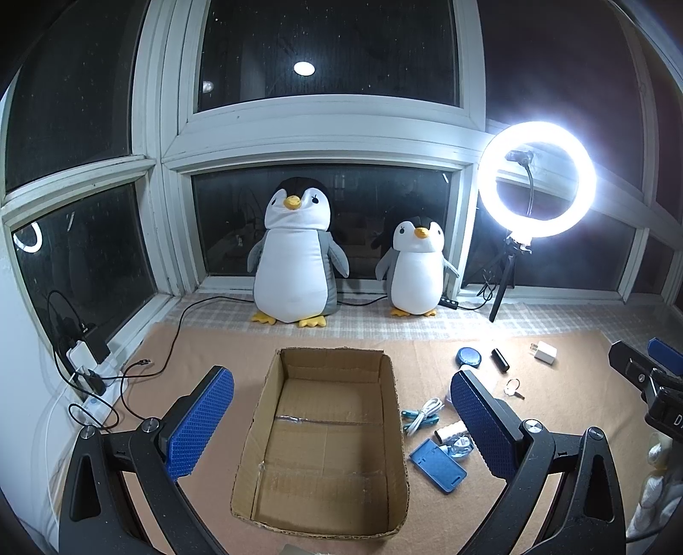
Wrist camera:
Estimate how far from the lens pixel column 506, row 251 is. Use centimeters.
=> The camera is 52.9 centimeters from pixel column 506, row 251.
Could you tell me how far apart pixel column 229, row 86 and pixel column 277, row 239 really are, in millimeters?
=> Approximately 387 millimeters.
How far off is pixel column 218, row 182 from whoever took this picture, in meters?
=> I'd estimate 0.559 meters.
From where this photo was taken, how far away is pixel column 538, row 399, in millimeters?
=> It's about 339 millimeters away.
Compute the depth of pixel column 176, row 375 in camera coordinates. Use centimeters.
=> 39.0 centimeters, roughly.
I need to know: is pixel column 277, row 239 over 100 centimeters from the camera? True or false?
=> False
